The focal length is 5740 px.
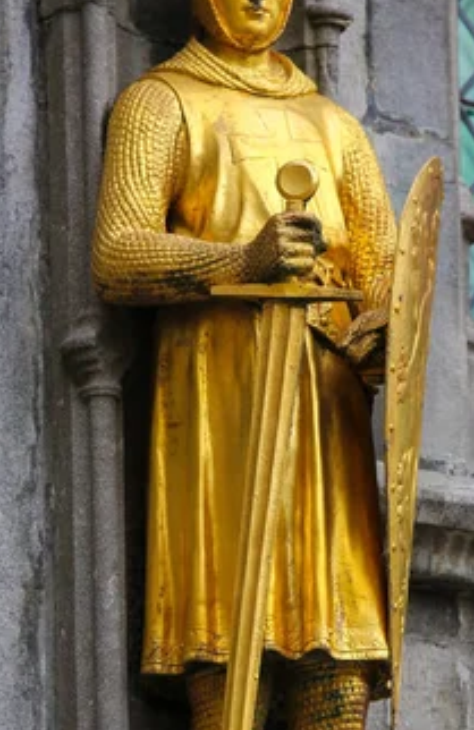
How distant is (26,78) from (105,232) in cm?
61

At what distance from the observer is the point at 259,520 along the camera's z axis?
1185cm

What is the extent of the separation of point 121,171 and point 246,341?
0.48 meters

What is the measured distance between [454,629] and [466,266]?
93 centimetres

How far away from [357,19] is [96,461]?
66.6 inches

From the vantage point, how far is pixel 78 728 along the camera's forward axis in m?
12.1

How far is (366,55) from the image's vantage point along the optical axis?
13.5 m

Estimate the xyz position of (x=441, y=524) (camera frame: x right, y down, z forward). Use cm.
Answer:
(46, 36, 1300)

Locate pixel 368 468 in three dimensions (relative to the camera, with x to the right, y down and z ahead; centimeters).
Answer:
(28, 22, 1226)

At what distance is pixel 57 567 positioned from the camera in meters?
12.3

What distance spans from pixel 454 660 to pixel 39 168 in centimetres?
151

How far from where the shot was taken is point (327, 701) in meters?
12.1

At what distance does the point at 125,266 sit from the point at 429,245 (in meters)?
0.65

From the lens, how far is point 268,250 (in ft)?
39.3

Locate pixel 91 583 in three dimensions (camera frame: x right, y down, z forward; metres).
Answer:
(-0.31, 0.46, 12.18)

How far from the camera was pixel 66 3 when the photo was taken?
1271 cm

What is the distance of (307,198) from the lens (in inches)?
475

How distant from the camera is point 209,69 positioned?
41.2 feet
